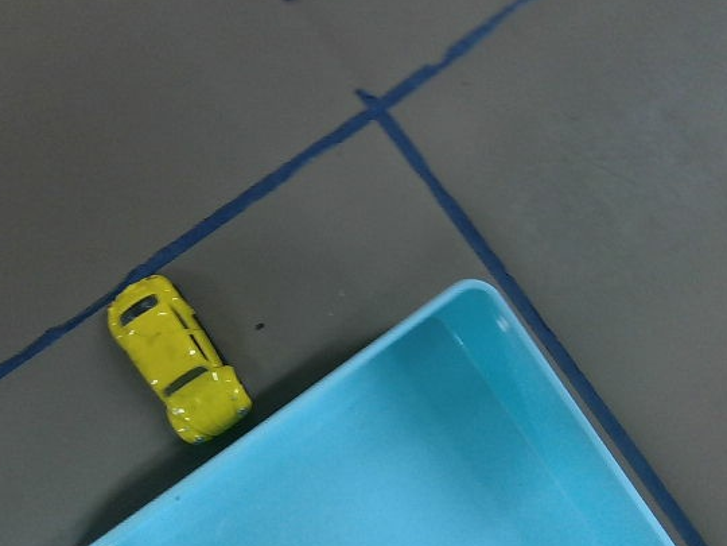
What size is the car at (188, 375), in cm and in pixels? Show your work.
Physical span ≈ 10.4 cm
Opposite edges: (129, 286), (224, 429)
Span in the image = √((224 - 129)² + (429 - 286)²) = 172 px
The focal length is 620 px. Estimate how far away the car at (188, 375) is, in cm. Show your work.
Distance from the camera = focal length × physical span / span in the image = 620 × 10.4 / 172 = 37.5 cm
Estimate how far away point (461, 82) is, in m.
0.41
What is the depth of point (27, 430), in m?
0.39
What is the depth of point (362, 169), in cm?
40.8
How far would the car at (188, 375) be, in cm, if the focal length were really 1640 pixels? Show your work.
Distance from the camera = focal length × physical span / span in the image = 1640 × 10.4 / 172 = 99.2 cm
